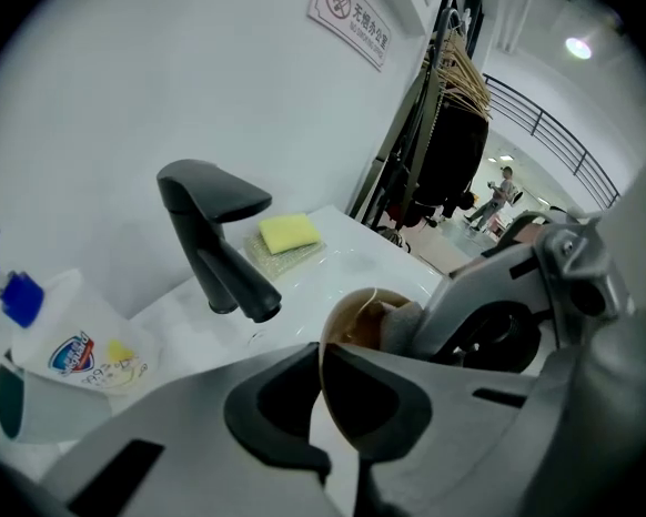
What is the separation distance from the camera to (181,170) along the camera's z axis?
0.254 ft

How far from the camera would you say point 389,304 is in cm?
13.0

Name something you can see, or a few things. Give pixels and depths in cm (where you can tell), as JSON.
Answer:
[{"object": "black faucet", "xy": [218, 243], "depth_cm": 12.0}, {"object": "brown bowl", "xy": [355, 315]}]

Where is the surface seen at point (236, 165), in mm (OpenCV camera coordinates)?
(-119, -131, 202)

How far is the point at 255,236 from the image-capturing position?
0.27 m

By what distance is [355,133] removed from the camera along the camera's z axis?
350 millimetres

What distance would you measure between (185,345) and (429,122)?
73.2cm

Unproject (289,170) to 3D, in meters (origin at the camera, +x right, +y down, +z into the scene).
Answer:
(-0.061, -0.161, 0.281)

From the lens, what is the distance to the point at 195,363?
147 mm

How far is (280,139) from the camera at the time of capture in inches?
8.95

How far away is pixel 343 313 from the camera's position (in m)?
0.12

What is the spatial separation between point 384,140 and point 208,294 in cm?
59.2

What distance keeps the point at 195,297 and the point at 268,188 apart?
0.679 feet

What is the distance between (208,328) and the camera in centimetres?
17.6

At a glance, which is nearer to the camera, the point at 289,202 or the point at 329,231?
the point at 289,202

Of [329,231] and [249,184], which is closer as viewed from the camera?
[249,184]

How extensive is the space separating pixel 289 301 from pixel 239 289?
0.491ft

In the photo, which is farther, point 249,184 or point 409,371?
point 249,184
